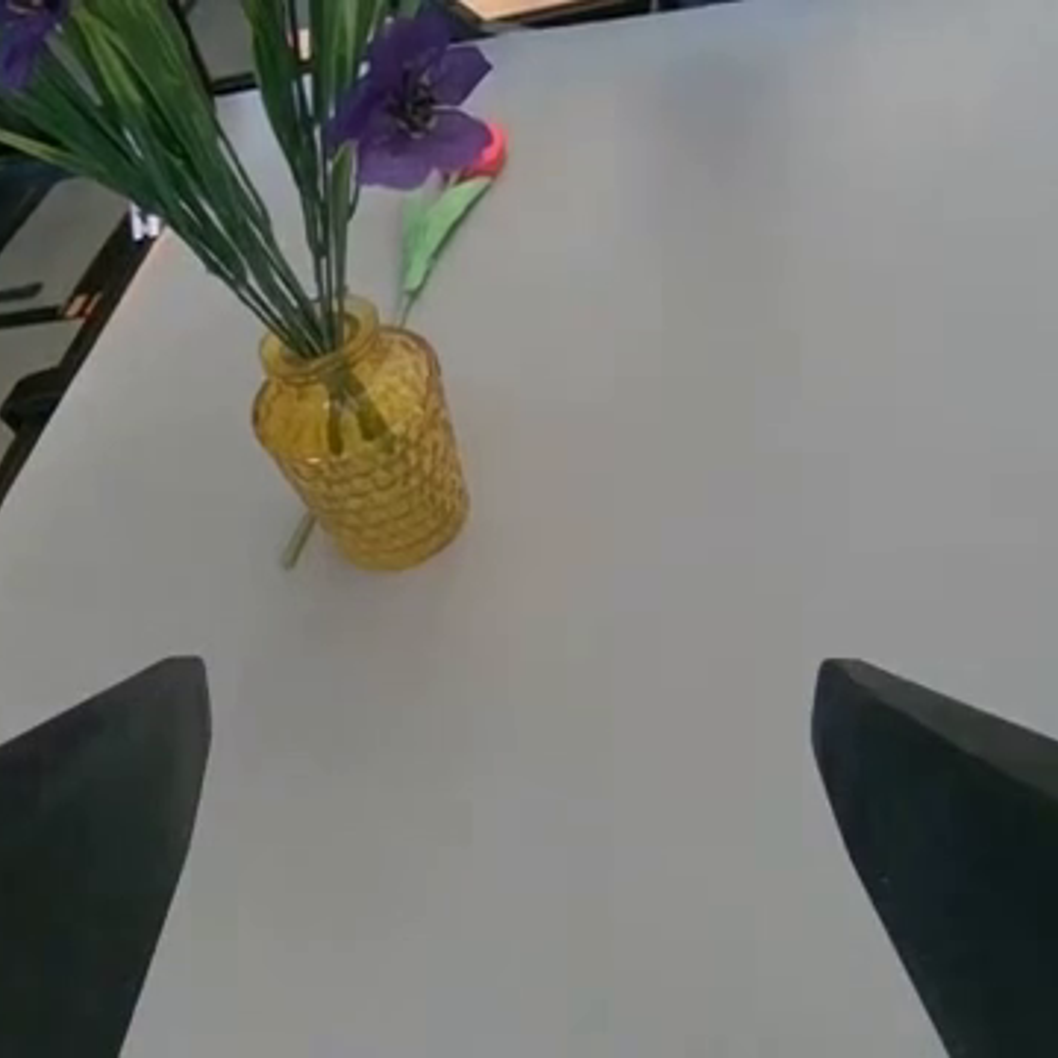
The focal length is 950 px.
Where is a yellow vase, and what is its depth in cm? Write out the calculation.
Location: (351, 415)
Opposite edges: (287, 474), (445, 403)
Span in pixels = √((445 - 287)² + (474 - 403)²) = 173 px
True span ≈ 6.4 cm
Distance from the camera = focal length · true span / span in pixels = 950 · 6.4 / 173 = 35.1 cm
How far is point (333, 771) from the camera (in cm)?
33.6
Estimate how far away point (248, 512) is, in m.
0.434
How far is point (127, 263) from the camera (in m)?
0.628
